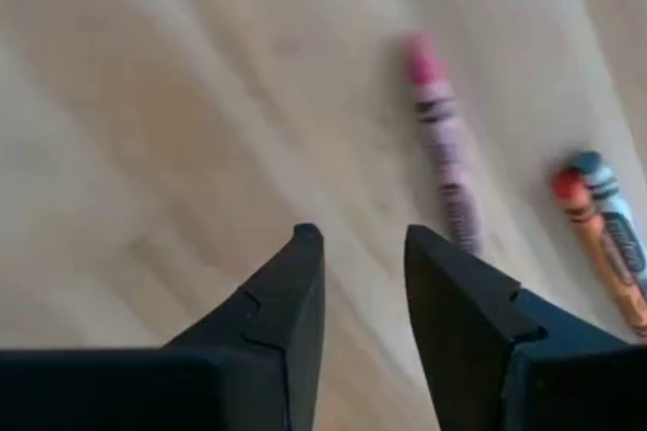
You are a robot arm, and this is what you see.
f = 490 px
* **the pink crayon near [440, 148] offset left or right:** Right by 2.4 centimeters.
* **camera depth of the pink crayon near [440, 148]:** 14.6 centimeters.
